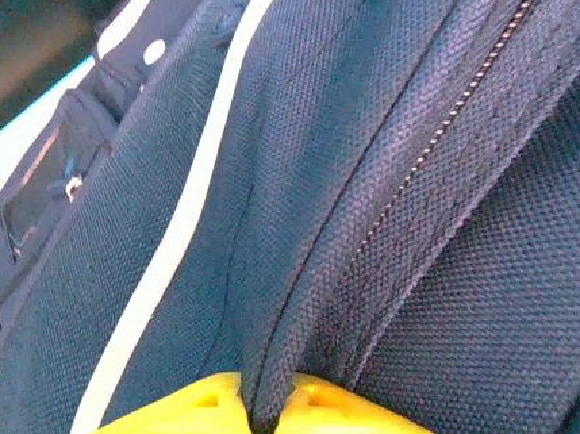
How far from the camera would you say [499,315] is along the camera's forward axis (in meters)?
0.080

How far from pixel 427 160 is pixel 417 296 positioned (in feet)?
0.071

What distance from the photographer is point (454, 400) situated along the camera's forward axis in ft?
0.262

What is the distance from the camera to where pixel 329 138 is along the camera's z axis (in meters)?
0.089

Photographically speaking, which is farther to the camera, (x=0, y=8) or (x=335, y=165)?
(x=0, y=8)

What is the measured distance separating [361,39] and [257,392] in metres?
0.062

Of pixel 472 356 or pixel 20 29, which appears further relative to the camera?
pixel 20 29

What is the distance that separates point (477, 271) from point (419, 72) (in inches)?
1.24

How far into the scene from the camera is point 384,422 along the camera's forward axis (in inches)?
2.86

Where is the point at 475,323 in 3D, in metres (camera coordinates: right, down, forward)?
(0.028, 0.016, 0.081)

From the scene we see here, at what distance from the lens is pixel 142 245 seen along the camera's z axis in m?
0.127

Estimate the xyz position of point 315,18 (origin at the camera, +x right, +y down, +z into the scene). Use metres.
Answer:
(0.005, -0.040, 0.104)

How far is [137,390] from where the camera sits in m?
0.115

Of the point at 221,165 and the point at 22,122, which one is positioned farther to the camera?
the point at 22,122

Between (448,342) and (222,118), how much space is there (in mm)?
69

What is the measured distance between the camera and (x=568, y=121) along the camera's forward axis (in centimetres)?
8.2

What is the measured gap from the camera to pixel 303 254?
8.2 centimetres
